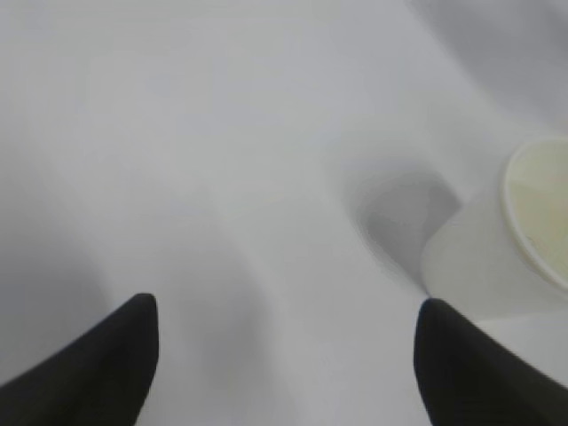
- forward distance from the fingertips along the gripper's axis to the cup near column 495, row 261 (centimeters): 6
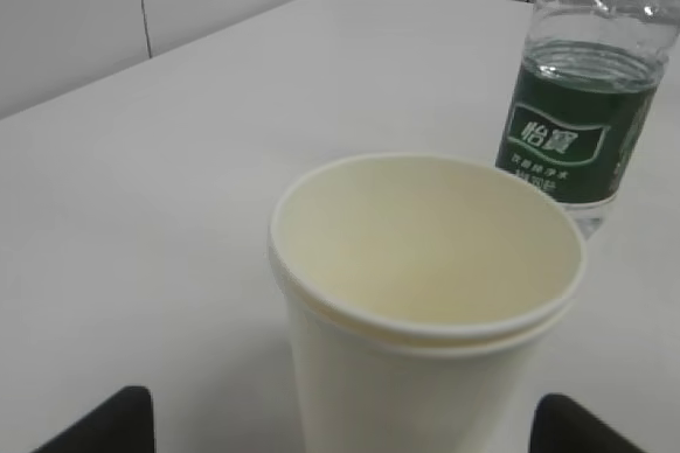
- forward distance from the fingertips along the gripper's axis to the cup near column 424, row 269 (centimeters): 6
